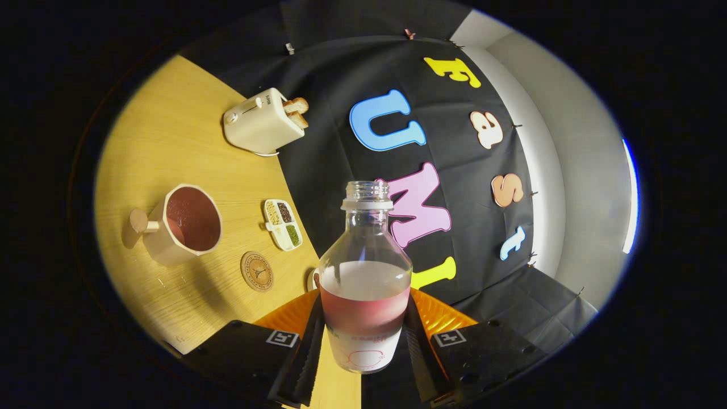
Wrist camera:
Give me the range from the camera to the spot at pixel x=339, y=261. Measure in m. Roughly 0.101 m from the viewpoint.
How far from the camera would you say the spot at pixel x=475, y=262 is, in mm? About 859 mm.
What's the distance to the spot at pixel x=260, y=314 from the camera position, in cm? Approximately 22.2 cm.
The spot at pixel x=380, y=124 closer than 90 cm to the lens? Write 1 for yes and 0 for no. 1
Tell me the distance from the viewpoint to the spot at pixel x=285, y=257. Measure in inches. I'd estimate 15.7 in.
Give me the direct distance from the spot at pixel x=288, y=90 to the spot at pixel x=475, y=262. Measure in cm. roughly 140.0 cm
